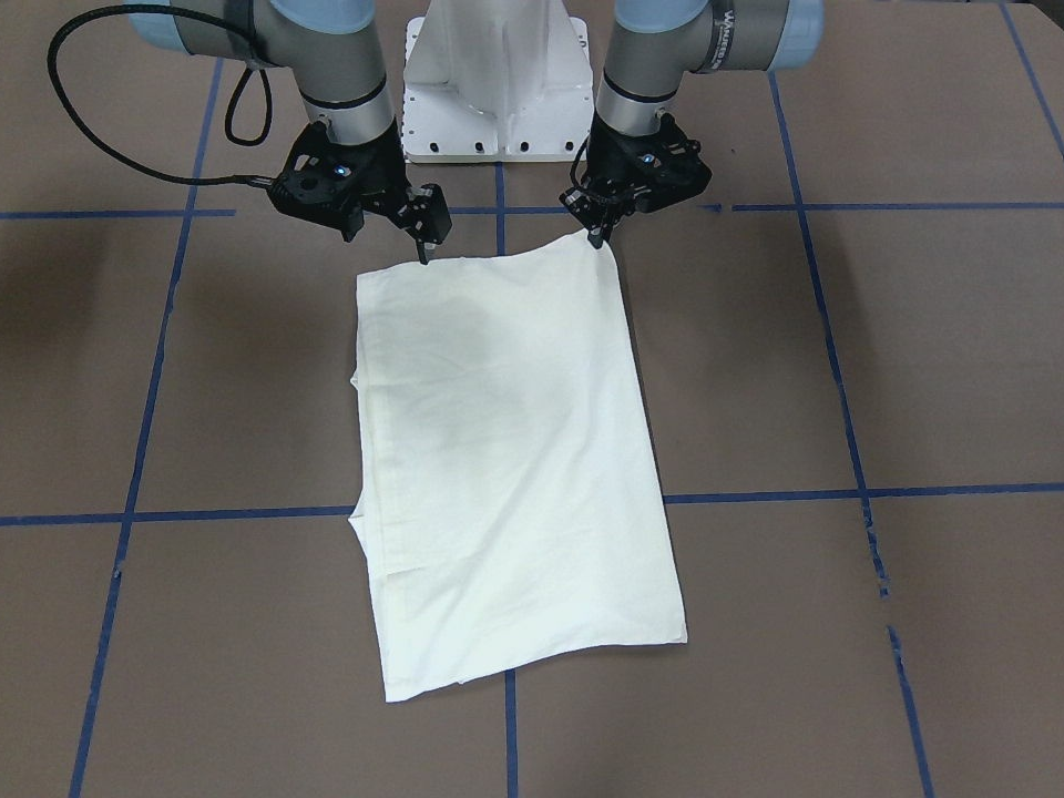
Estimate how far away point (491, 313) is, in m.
0.922
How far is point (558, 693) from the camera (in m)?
0.753
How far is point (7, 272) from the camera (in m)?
0.924
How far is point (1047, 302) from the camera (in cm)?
98.0
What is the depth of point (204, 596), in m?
0.781
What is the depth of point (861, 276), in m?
0.985
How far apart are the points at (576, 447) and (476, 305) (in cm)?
21.8
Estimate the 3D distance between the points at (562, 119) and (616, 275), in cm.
28.1
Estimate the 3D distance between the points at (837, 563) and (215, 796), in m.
0.655
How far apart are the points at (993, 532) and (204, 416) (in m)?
0.890
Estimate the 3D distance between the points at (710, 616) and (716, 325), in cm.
35.4
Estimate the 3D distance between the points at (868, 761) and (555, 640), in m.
0.320
